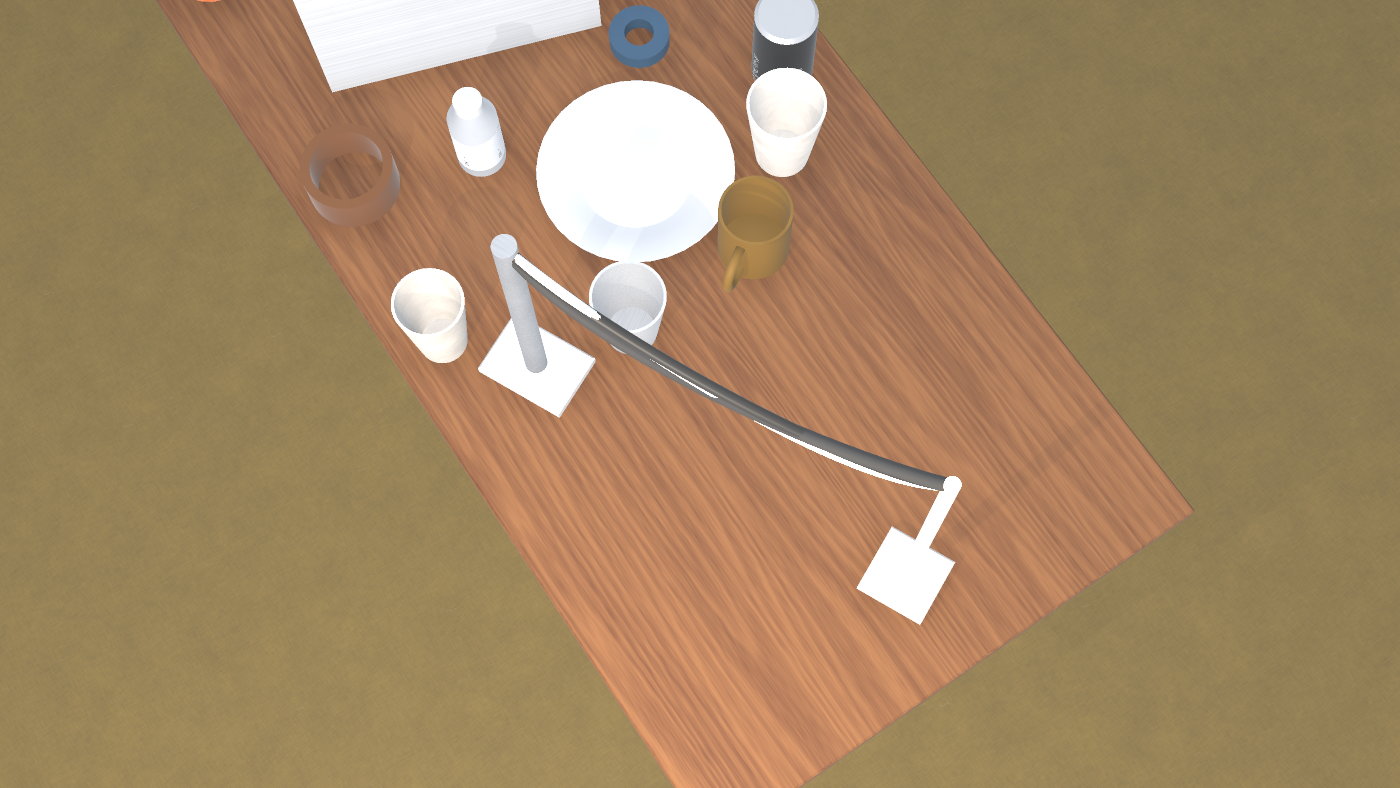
Which of the spot at pixel [1264, 370] or the cup near [431, 313] is the shorter distance from the camera?
[A] the cup near [431, 313]
[B] the spot at pixel [1264, 370]
A
Which of the spot at pixel [604, 321] or the mug near [753, 221] is the shorter distance from the camera?
[A] the mug near [753, 221]
[B] the spot at pixel [604, 321]
B
Which of the spot at pixel [1180, 661] or the spot at pixel [315, 2] is the shorter distance from the camera?
[A] the spot at pixel [315, 2]
[B] the spot at pixel [1180, 661]
A
Which of the spot at pixel [832, 433] or the spot at pixel [111, 341] is the shorter distance from the camera?
[A] the spot at pixel [111, 341]
[B] the spot at pixel [832, 433]
B
Please tell me the depth of the spot at pixel [387, 41] as seen from the camera.
[A] 1.01 m
[B] 1.88 m
[C] 3.50 m
B
